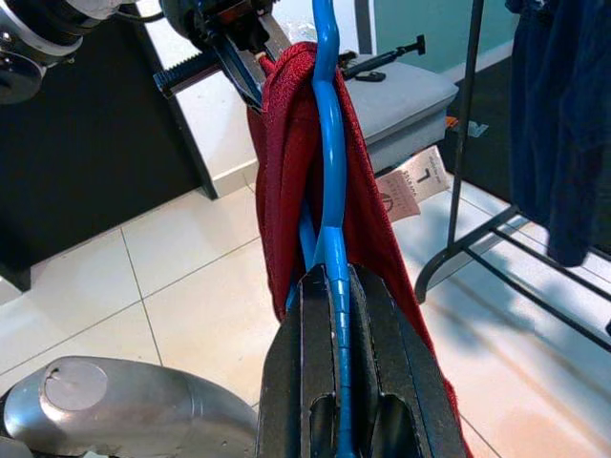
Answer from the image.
Q1. Tell me which of the spot at pixel 255,41 and the spot at pixel 548,422 sits nearer to the lens.
A1. The spot at pixel 255,41.

Q2. For this image, determine the depth of the spot at pixel 299,319.
A2. Roughly 79 mm.

Q3. Give me the depth of the spot at pixel 344,279.
A3. Roughly 90 mm.

Q4. how far away is the spot at pixel 462,155 from the camera in this shot
A4. Roughly 717 mm.

